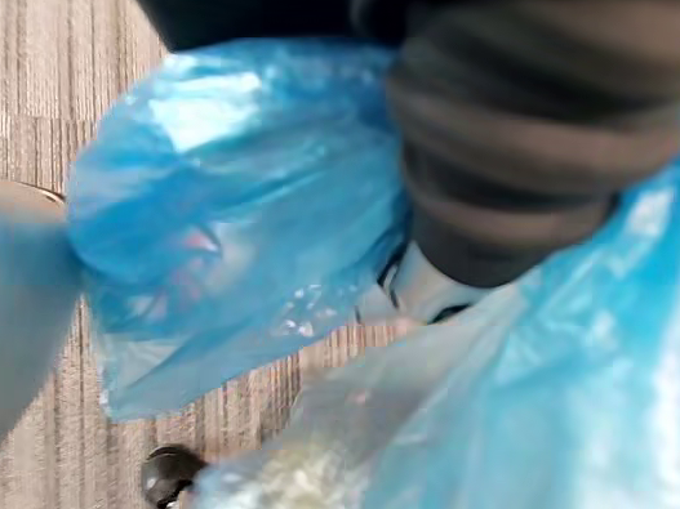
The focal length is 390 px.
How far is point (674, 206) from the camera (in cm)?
8.4
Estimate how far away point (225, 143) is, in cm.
6.6
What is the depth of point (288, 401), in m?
0.548
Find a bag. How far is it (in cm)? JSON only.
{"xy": [239, 209], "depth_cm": 7.2}
